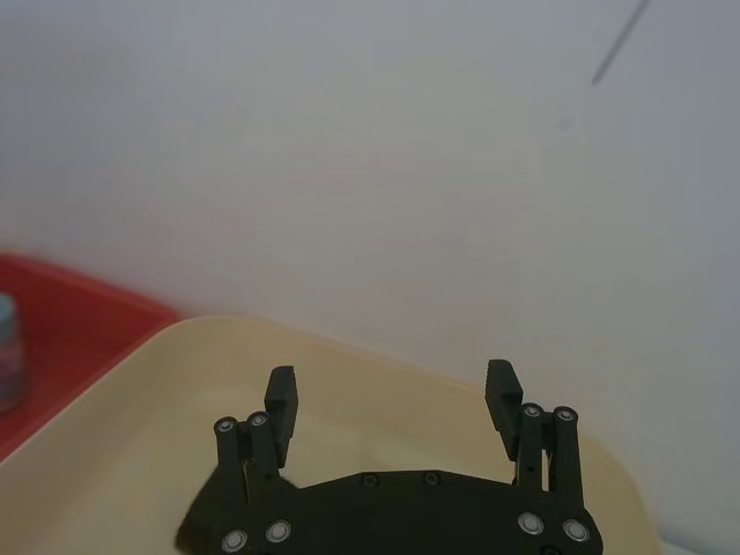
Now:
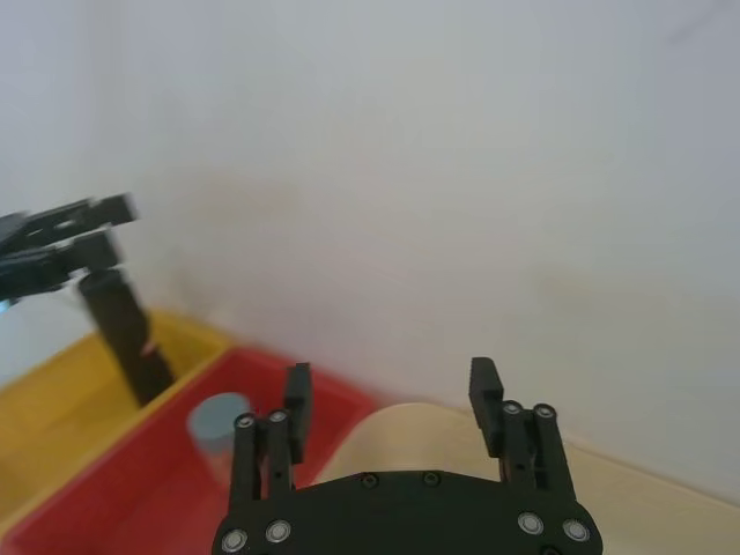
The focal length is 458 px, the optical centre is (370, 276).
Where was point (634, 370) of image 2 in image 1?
[428, 274]
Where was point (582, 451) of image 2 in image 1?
[378, 357]
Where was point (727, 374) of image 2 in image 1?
[495, 274]
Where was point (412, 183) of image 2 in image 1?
[249, 67]
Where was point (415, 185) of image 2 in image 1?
[252, 70]
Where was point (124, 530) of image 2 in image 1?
out of view
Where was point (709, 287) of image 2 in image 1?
[489, 193]
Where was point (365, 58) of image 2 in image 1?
out of view
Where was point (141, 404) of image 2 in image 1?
out of view
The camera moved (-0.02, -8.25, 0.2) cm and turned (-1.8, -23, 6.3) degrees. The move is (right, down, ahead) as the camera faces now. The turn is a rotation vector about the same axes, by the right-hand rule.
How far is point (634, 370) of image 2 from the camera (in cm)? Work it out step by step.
In image 1: (428, 274)
Lens distortion: small
Corrected for the turn = (428, 274) rotated by (1.8, 23, -6.3) degrees = (635, 240)
Disparity in y = 240 − 370 = -130 px
Pixels from centre = 240 − 276 = -36 px
Depth = (focal length × move down − pixels from centre × move ahead) ÷ disparity = (458 × (-8.25) − (-36) × 0.2) ÷ (-130) = (-3778.5 − (-7.2)) ÷ (-130) = -3771.3 ÷ (-130) = 29.0 cm
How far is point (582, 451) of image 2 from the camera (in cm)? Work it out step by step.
In image 1: (378, 357)
Lens distortion: small
Corrected for the turn = (378, 357) rotated by (1.8, 23, -6.3) degrees = (582, 337)
Disparity in y = 337 − 451 = -114 px
Pixels from centre = 337 − 276 = 61 px
Depth = (focal length × move down − pixels from centre × move ahead) ÷ disparity = (458 × (-8.25) − 61 × 0.2) ÷ (-114) = (-3778.5 − 12.2) ÷ (-114) = -3790.7 ÷ (-114) = 33.3 cm
